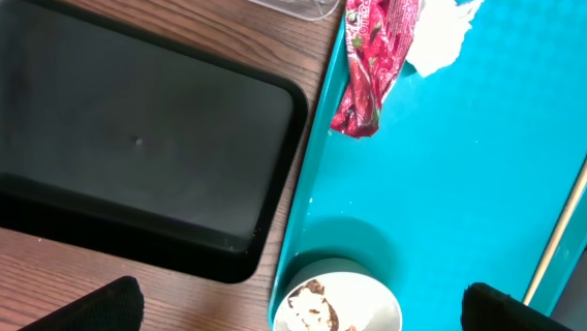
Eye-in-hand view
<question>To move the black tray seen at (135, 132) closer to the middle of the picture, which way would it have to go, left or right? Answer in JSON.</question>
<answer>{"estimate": "right"}</answer>
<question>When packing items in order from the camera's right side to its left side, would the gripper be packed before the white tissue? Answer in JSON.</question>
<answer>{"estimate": "no"}</answer>
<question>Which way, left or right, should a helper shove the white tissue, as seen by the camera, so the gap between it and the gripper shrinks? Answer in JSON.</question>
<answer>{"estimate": "left"}</answer>
